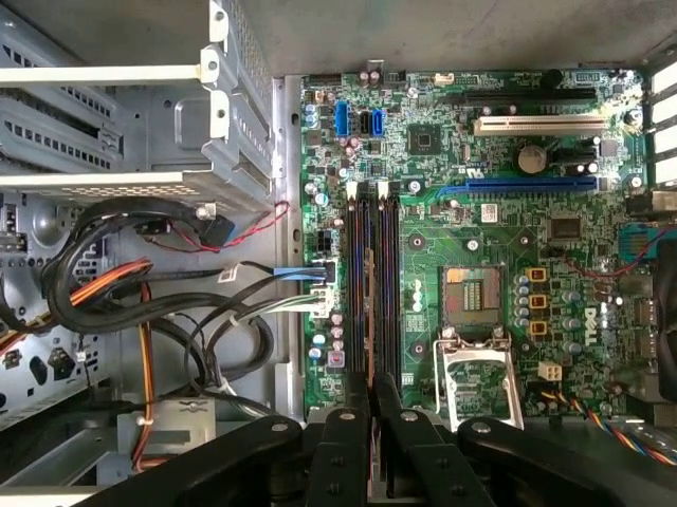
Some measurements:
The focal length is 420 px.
To spot the square processor socket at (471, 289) near the beginning of an edge-to-edge sweep of the photo, should the sweep begin at the right or left edge? -> right
Someone directly in front of the camera, looking back at it, wants to face the square processor socket. Should they turn right or left? -> left
For someone behind the camera facing the same way, is the motherboard at (476, 237) on their left-hand side? -> no
